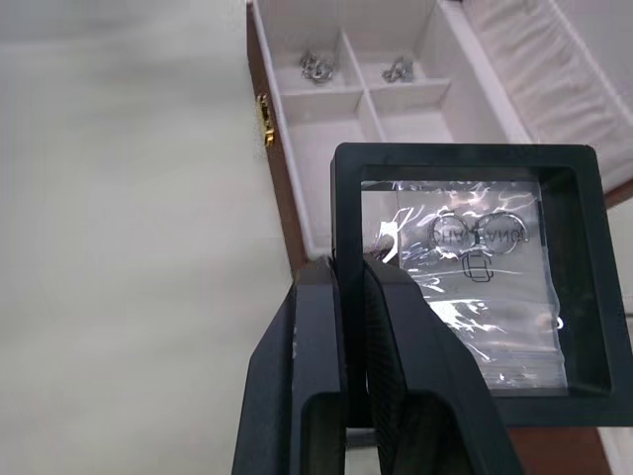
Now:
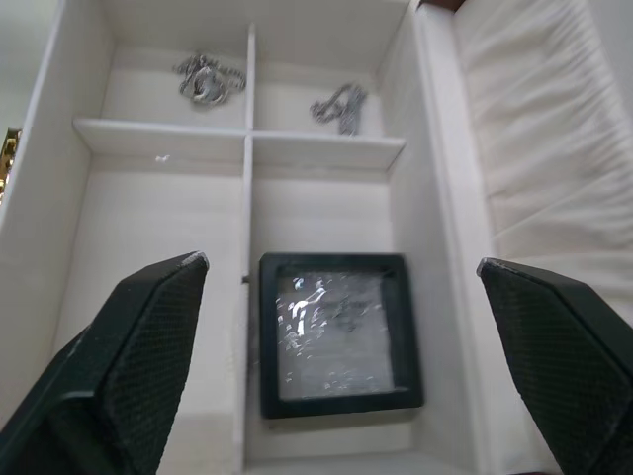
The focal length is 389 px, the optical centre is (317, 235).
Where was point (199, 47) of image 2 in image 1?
[307, 49]
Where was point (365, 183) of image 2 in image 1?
[427, 113]
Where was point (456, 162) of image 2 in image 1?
[487, 81]
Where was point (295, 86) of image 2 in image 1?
[368, 63]
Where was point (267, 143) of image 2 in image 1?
[373, 94]
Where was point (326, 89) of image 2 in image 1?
[387, 62]
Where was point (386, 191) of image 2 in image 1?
[441, 115]
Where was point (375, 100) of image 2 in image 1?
[418, 64]
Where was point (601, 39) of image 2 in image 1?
out of view
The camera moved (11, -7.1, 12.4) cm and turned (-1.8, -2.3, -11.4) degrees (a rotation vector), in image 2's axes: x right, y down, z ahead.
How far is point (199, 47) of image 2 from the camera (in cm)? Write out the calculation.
Match in image 1: (307, 49)
Lens distortion: small
Without the rotation = (307, 49) rotated by (1.8, 2.3, 11.4) degrees = (361, 37)
Shift in x = 361 − 199 = 162 px
Pixels from centre = 361 − 317 = 44 px
Depth = (focal length × move right − pixels from centre × move ahead) ÷ shift = (389 × 11 − 44 × 12.4) ÷ 162 = (4279 − 545.6) ÷ 162 = 3733.4 ÷ 162 = 23.0 cm
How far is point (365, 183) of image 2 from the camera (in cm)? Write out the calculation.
Match in image 1: (427, 113)
Lens distortion: small
Without the rotation = (427, 113) rotated by (1.8, 2.3, 11.4) degrees = (469, 124)
Shift in x = 469 − 365 = 104 px
Pixels from centre = 469 − 317 = 152 px
Depth = (focal length × move right − pixels from centre × move ahead) ÷ shift = (389 × 11 − 152 × 12.4) ÷ 104 = (4279 − 1884.8) ÷ 104 = 2394.2 ÷ 104 = 23.0 cm
